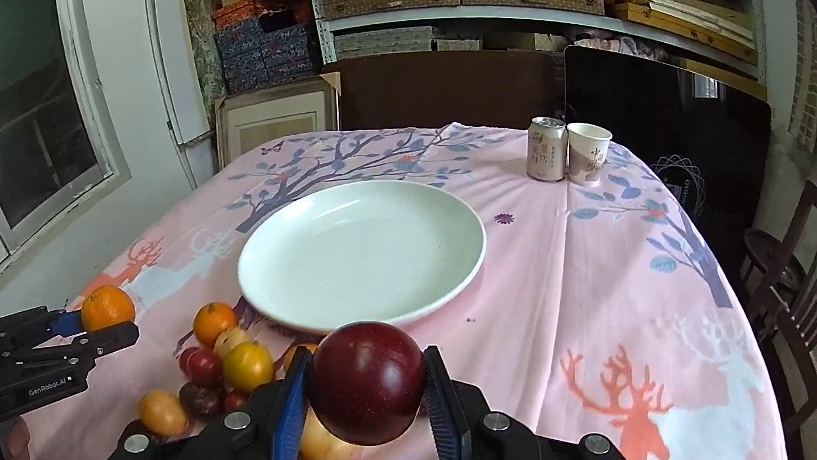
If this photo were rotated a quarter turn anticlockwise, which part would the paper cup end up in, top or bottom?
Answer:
Top
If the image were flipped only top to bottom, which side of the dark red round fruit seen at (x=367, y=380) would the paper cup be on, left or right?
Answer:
Right
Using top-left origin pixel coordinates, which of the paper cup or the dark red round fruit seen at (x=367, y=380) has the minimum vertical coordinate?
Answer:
The paper cup
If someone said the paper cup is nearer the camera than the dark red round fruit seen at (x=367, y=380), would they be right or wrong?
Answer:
Wrong
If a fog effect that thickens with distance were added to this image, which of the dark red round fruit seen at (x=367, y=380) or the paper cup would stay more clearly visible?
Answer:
The dark red round fruit
